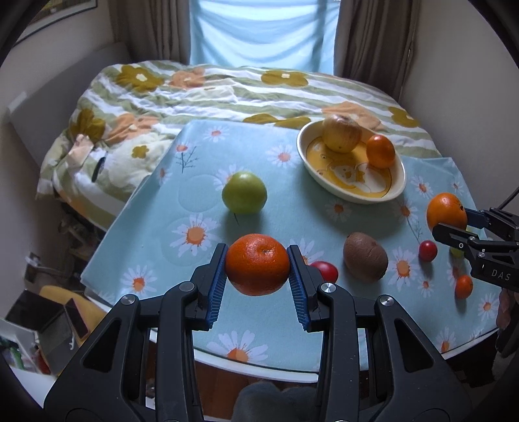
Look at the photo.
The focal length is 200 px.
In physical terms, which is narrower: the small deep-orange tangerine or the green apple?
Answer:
small deep-orange tangerine
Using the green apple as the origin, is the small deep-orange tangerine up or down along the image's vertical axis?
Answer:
down
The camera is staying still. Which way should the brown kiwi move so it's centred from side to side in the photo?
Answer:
left
